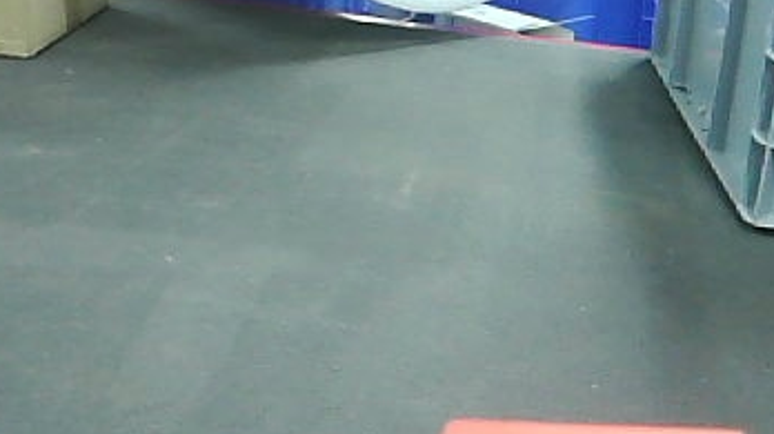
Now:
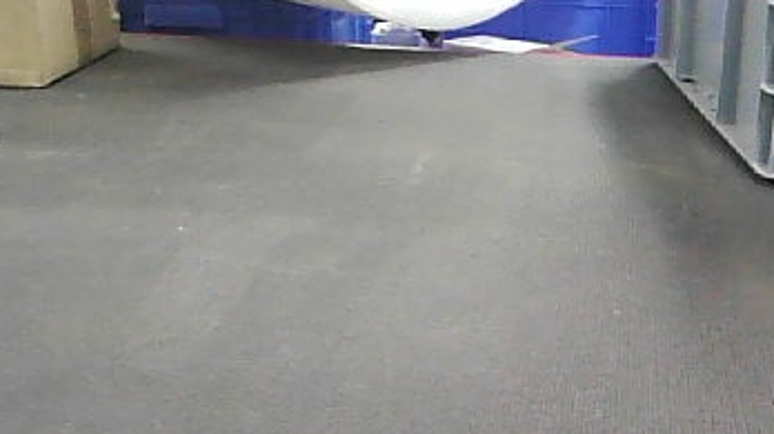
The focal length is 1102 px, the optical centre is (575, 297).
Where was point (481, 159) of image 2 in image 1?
[470, 179]
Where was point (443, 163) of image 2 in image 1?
[432, 182]
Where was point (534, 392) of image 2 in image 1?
out of view
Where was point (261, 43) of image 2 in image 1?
[252, 9]
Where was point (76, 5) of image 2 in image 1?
out of view
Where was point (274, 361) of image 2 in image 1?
out of view
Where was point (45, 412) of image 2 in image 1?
out of view
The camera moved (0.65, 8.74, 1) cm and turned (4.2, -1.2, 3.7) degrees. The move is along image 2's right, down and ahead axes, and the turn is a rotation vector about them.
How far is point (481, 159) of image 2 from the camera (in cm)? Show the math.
Same point in image 1: (470, 179)
Lens distortion: small
Corrected for the turn = (470, 179) rotated by (-4.2, 1.2, -3.7) degrees = (489, 267)
Disparity in y = 267 - 159 = 108 px
Pixels from centre = 267 - 297 = -30 px
Depth = (focal length * move down - pixels from centre * move ahead) / disparity = (1102 * 8.74 - (-30) * 1) / 108 = (9631.48 - (-30)) / 108 = 9661.48 / 108 = 89.5 cm
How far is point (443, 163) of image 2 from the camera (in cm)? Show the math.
Same point in image 1: (432, 182)
Lens distortion: small
Corrected for the turn = (432, 182) rotated by (-4.2, 1.2, -3.7) degrees = (452, 272)
Disparity in y = 272 - 163 = 109 px
Pixels from centre = 272 - 297 = -25 px
Depth = (focal length * move down - pixels from centre * move ahead) / disparity = (1102 * 8.74 - (-25) * 1) / 109 = (9631.48 - (-25)) / 109 = 9656.48 / 109 = 88.6 cm
